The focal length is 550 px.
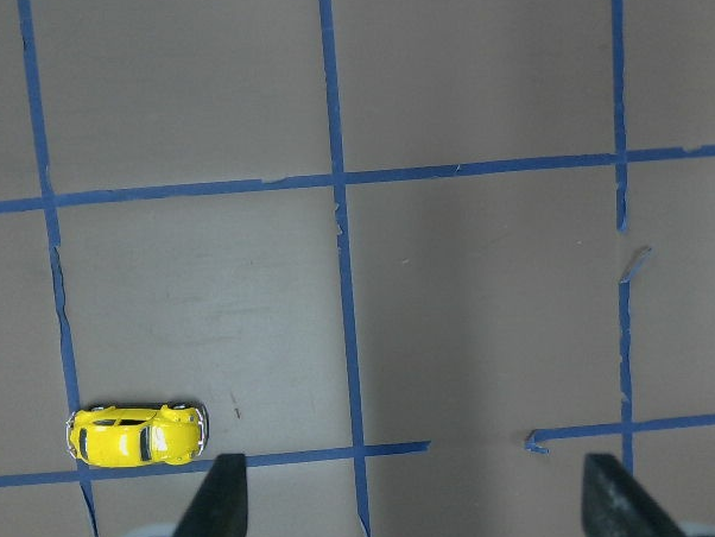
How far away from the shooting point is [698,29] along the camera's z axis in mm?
452

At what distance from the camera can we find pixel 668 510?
499 mm

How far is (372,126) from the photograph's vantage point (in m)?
0.459

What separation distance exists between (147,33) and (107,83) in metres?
0.052

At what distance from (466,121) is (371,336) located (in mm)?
200

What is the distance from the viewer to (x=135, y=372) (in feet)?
1.578

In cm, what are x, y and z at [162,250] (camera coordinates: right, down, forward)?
(-16.5, -1.6, 46.8)

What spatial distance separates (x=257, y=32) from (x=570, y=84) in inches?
10.38

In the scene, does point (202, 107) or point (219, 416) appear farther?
point (219, 416)

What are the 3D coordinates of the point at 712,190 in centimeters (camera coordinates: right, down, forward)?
(30.7, -6.7, 46.8)

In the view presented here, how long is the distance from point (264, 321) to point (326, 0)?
27.1 centimetres

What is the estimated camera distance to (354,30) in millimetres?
450

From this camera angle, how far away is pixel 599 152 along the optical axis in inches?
18.22

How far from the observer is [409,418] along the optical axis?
1.597 ft

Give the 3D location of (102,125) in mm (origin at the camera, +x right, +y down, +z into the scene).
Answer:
(-210, -118, 456)

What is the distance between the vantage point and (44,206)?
0.463 metres

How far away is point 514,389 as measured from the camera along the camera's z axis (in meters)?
0.485

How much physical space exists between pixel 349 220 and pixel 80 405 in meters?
0.285

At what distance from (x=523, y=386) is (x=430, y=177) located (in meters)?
0.202

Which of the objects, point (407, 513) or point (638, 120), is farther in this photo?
point (407, 513)
